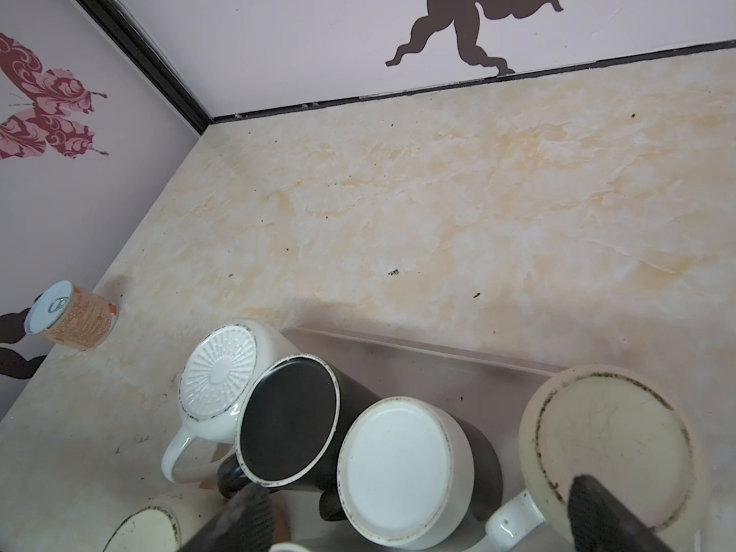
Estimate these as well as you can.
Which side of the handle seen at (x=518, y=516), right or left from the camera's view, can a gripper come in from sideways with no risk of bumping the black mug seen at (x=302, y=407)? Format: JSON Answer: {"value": "right"}
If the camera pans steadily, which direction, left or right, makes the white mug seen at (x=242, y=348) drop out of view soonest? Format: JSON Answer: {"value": "right"}
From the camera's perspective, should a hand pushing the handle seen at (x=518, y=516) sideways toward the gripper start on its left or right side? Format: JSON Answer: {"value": "right"}
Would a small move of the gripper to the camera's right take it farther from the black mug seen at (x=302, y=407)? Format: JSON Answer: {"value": "yes"}
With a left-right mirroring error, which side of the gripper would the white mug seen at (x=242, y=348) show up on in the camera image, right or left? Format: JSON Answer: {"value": "right"}
